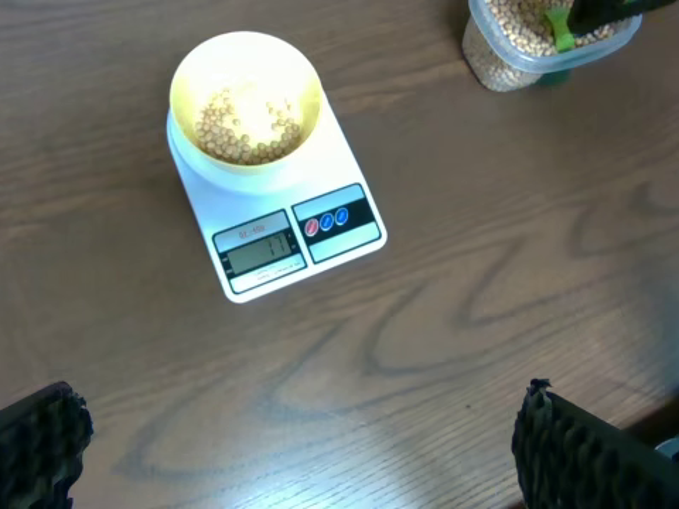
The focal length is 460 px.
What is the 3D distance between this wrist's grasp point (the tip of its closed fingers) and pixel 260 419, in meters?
0.299

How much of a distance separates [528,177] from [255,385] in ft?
1.090

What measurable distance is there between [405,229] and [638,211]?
247 millimetres

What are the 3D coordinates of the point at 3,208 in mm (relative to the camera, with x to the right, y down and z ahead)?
(-292, -40, 376)

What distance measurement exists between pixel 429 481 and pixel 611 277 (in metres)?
0.261

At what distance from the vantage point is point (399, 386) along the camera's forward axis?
397 millimetres

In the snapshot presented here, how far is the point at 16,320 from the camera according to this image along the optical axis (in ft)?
1.165

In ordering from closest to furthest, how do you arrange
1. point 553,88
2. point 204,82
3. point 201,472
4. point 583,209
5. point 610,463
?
1. point 610,463
2. point 201,472
3. point 204,82
4. point 583,209
5. point 553,88

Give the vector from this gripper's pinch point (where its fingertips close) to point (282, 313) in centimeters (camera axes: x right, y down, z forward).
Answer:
(-4.2, 1.7, 30.1)

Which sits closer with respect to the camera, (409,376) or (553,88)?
(409,376)

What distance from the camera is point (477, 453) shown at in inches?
15.53

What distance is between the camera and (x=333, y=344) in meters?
0.397

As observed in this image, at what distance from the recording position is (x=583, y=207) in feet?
1.559

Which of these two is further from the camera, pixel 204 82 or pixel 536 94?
pixel 536 94

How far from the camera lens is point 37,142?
1.298ft

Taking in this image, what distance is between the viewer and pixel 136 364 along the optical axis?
1.194 ft

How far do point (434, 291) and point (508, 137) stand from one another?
0.606 ft

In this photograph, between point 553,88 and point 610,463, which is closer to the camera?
point 610,463

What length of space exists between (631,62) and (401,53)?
0.267 m

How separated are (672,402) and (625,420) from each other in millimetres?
51

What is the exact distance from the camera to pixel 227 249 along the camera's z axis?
38.2cm

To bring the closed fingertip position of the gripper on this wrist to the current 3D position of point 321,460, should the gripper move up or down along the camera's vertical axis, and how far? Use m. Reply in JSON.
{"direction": "down", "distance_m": 0.133}

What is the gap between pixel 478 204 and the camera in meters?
0.456

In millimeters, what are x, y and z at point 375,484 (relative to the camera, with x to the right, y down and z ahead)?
(28, 186, 374)

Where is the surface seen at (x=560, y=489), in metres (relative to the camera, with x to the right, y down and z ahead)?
(0.040, 0.043, 0.085)

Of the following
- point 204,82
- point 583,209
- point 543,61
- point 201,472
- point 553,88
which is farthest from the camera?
point 553,88

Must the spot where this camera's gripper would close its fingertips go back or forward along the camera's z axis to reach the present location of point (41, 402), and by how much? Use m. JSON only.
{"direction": "back", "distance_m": 0.018}
